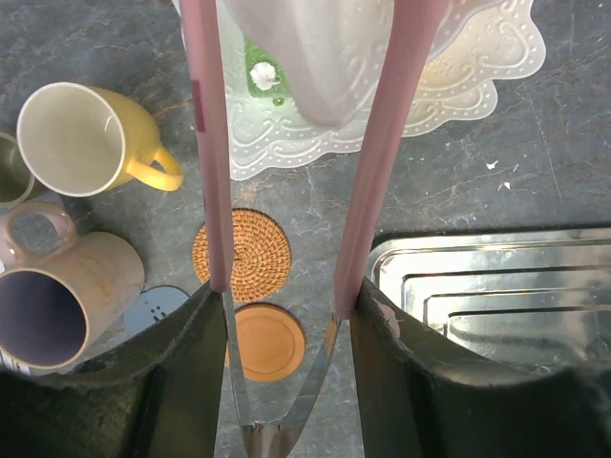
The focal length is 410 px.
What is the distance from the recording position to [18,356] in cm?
32.1

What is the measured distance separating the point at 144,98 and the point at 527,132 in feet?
1.17

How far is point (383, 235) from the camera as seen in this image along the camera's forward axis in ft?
1.34

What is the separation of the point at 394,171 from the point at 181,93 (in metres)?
0.21

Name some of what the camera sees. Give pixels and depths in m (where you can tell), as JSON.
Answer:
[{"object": "beige-lilac mug", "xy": [59, 297]}, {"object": "yellow mug", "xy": [78, 138], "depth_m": 0.338}]

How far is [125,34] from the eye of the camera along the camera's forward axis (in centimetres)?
36.7

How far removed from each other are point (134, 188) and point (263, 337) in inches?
7.87

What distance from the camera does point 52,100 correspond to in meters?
0.29

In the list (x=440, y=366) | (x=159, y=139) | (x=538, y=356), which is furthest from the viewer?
(x=538, y=356)

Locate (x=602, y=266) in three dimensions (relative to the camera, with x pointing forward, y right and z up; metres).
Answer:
(0.412, 0.293, -0.037)

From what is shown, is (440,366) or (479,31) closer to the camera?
(440,366)

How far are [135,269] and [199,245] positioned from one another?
0.07 m

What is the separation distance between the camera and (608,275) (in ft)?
1.36

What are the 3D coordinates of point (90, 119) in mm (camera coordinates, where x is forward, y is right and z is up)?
(348, -185, 94)

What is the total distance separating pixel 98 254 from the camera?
362 mm

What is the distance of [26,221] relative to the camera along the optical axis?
403 mm

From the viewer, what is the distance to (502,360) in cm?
44.1

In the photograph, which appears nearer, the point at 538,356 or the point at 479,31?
the point at 479,31
